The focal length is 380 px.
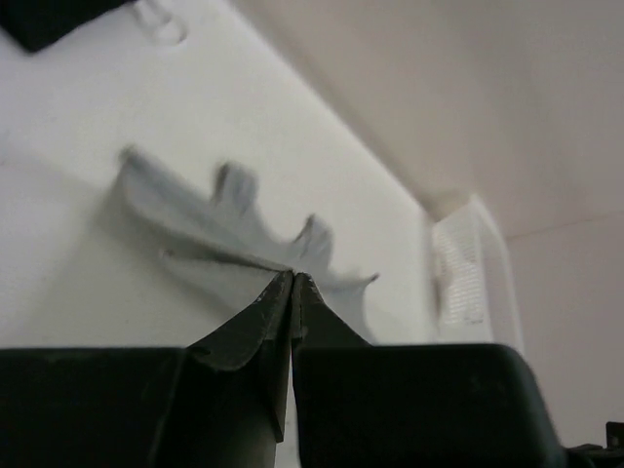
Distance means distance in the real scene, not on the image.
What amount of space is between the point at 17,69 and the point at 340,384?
1.219 feet

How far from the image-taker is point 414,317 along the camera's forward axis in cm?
70.0

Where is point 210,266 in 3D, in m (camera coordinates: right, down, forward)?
(-0.095, 0.027, 0.381)

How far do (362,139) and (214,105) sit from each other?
1.156ft

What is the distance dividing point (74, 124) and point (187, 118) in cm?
12.0

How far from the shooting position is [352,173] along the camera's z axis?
2.163 feet

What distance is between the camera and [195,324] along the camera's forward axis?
0.35 m

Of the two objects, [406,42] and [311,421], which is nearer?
[311,421]

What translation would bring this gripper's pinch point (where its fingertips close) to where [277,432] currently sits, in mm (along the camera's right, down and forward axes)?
(-1, 25, -68)

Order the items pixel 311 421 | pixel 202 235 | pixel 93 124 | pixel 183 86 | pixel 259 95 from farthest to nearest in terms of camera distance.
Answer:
pixel 259 95, pixel 183 86, pixel 202 235, pixel 93 124, pixel 311 421

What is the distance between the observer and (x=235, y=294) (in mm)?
398

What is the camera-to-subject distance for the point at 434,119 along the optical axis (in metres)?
0.67

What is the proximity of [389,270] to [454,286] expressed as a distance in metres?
0.20

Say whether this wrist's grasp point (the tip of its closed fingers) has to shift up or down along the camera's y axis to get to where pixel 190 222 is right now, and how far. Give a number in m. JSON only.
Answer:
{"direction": "up", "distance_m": 0.033}

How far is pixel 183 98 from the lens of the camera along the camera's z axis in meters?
0.41

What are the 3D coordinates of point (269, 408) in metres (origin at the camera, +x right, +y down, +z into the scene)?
(-0.006, 0.031, 0.070)

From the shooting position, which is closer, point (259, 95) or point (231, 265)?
point (231, 265)

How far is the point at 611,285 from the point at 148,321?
91.1 cm

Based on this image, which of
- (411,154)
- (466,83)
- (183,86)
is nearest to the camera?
(183,86)

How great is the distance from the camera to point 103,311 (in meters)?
0.29

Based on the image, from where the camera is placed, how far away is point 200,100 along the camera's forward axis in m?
0.43

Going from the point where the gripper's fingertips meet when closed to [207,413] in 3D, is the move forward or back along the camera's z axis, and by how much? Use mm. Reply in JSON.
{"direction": "back", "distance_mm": 109}

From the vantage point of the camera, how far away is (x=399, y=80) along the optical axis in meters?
0.61

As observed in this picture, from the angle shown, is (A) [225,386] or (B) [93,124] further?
(B) [93,124]

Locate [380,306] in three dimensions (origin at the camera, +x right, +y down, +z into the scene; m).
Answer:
(0.123, 0.109, 0.615)

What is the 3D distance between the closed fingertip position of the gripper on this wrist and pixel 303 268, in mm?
346

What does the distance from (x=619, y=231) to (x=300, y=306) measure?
99.3 cm
